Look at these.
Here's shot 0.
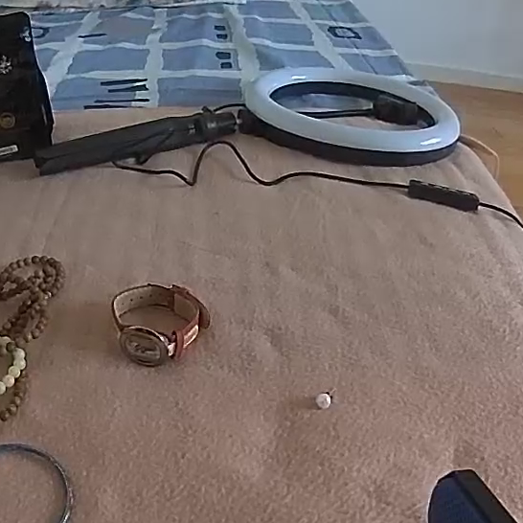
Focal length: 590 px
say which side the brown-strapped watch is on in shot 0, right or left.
left

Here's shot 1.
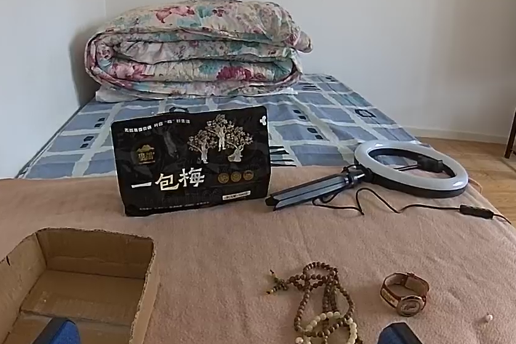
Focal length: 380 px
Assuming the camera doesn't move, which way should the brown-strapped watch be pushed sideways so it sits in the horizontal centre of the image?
left

